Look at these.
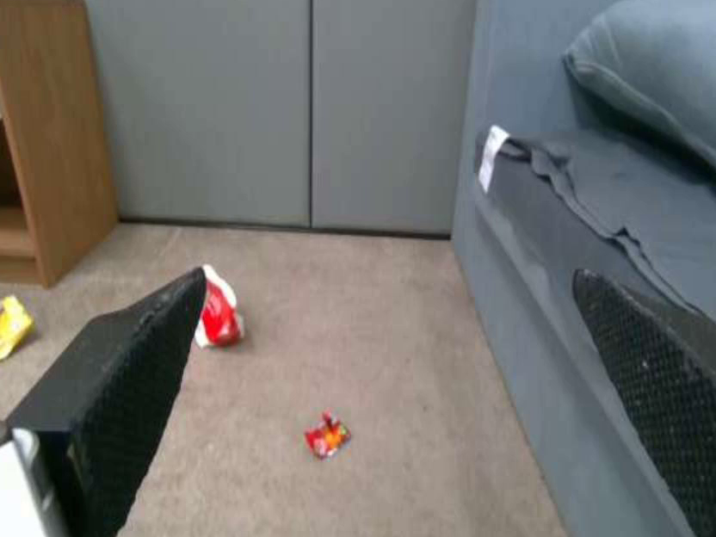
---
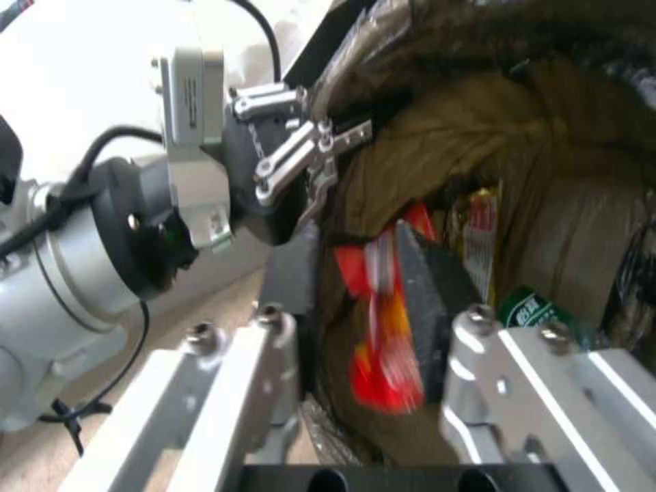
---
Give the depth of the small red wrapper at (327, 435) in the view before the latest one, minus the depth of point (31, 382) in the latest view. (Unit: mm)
452 millimeters
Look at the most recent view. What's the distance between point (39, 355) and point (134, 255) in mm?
Approximately 71 millimeters
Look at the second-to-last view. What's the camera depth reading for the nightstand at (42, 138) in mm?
Approximately 882 millimeters
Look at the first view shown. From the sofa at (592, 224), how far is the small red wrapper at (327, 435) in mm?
Approximately 425 millimeters
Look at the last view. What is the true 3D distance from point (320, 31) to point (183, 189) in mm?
Approximately 490 millimeters
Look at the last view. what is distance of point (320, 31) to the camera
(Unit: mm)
Approximately 589 millimeters
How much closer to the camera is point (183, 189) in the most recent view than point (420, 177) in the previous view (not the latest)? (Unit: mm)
1049 millimeters
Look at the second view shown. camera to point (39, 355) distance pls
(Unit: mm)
Approximately 189 millimeters
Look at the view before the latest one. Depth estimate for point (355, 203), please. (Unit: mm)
Approximately 1262 millimeters
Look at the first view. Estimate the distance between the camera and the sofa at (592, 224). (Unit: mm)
Approximately 473 millimeters
